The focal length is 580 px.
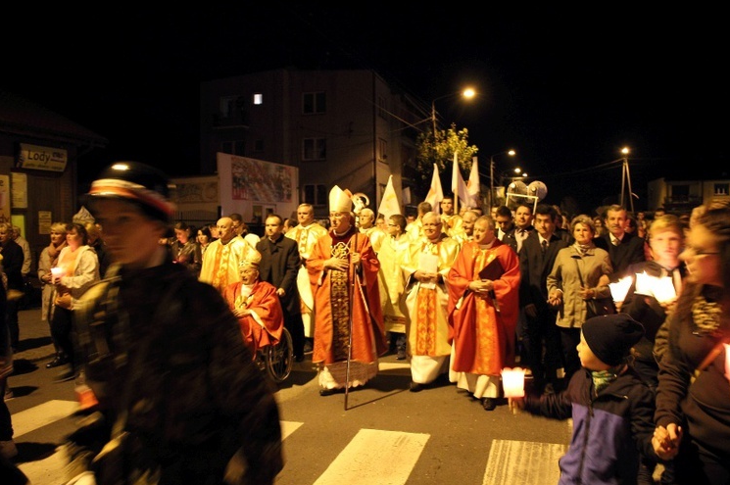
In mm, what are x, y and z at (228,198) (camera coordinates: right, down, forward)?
(-5881, -1906, 25083)

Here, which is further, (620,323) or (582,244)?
(582,244)

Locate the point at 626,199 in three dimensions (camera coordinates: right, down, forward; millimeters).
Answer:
(21141, -3488, 46920)

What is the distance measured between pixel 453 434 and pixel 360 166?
33.9m

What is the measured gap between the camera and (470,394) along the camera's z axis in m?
7.02

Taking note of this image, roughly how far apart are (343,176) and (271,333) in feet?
106

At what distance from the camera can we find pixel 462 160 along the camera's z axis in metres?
33.7

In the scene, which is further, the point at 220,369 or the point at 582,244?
the point at 582,244

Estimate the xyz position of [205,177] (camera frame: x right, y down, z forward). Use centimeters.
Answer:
(-788, -319, 2868)

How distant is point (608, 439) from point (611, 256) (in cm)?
460

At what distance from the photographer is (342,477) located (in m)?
4.63

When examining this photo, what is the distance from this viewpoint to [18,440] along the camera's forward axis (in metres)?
5.82

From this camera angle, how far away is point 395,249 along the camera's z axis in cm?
940

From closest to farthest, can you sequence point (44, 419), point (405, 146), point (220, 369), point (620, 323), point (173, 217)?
point (220, 369)
point (173, 217)
point (620, 323)
point (44, 419)
point (405, 146)

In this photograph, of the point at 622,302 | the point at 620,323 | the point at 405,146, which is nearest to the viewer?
the point at 620,323

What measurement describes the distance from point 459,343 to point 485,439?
1442mm

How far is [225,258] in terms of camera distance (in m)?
8.62

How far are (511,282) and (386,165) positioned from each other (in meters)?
35.9

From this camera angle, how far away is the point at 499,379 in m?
6.59

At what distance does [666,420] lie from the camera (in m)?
2.67

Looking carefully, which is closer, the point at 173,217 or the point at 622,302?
the point at 173,217

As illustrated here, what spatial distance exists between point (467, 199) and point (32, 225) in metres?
12.7

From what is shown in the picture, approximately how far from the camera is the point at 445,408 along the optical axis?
651 cm
